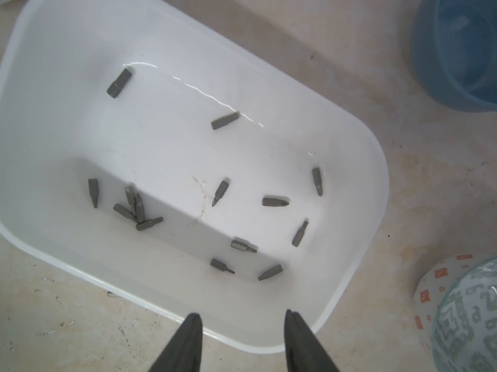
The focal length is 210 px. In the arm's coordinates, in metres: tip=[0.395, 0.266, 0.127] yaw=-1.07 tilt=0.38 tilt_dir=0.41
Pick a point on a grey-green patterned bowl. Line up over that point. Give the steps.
Grey-green patterned bowl: pixel (489, 328)
Going straight down, the gripper lands at: (242, 241)
Error right in the picture ≈ 0.240 m
Error up in the picture ≈ -0.078 m
Picture right, in the arm's axes = (cos(yaw), sin(yaw)) = (cos(-1.07), sin(-1.07)) = (0.480, -0.877)
Picture up, in the arm's axes = (-sin(yaw), cos(yaw)) = (0.877, 0.480)
Move = error right × picture right + error up × picture up = 0.240 × (0.480, -0.877) + (-0.078) × (0.877, 0.480) = (0.047, -0.248) m
Target = tip + move = (0.395, 0.266) + (0.047, -0.248) = (0.442, 0.018) m
Distance to move = √(0.047² + (-0.248)²) = 0.252 m
Lined up before moving (within 0.02 m)? 0.252 ≥ 0.02, so no
